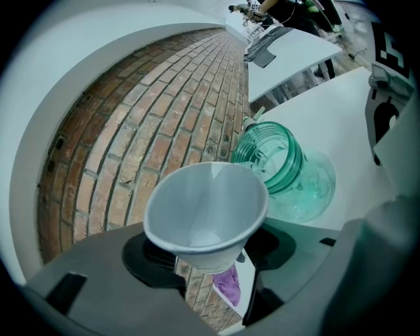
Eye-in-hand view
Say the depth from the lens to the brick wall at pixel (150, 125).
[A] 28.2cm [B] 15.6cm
A

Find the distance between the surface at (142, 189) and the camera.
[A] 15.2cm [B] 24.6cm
B

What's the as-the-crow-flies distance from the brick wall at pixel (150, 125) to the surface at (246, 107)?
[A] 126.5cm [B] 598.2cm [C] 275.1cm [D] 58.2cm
D

